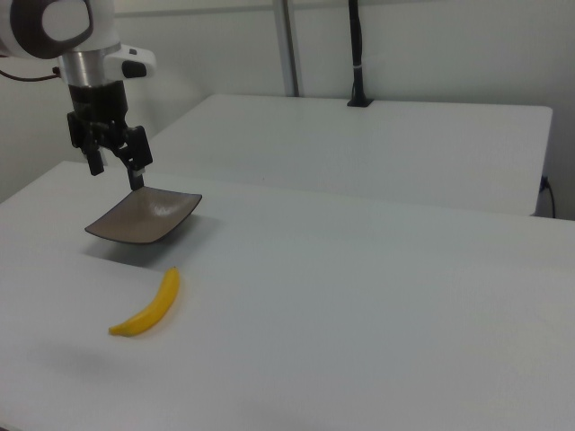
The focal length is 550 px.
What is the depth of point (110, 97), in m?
0.769
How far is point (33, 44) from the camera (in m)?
0.629
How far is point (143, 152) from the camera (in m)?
0.810
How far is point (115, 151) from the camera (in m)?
0.806
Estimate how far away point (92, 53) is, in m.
0.722
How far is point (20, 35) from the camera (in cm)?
61.8
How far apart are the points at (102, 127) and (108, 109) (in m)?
0.044
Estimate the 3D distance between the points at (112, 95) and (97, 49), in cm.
6.9
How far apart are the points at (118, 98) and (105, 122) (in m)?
0.043
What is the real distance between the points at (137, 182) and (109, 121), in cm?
10.0
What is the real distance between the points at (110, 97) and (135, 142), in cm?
7.0
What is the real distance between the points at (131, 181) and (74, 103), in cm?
13.8
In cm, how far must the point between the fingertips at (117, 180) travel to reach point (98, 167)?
4.5
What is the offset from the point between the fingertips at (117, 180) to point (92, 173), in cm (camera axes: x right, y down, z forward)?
-4.2, -1.2, 1.1
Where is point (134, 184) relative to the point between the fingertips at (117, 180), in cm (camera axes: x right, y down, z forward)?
3.7, 0.8, -3.5
